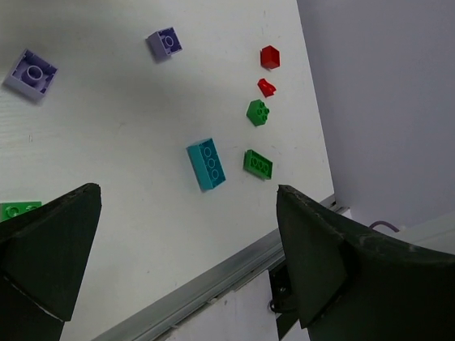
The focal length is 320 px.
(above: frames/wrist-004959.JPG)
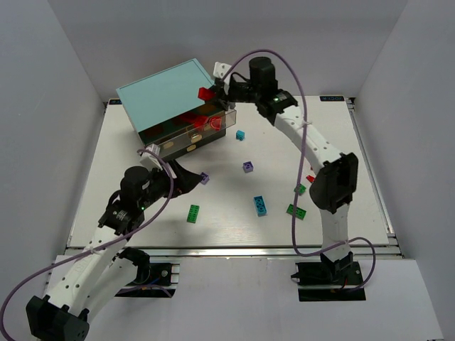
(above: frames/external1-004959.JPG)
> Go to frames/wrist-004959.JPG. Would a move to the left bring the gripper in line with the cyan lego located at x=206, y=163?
No
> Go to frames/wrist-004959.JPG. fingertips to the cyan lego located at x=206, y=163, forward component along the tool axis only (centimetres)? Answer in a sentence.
The axial distance from the jaws to the cyan lego located at x=206, y=163 is 18.1 centimetres.
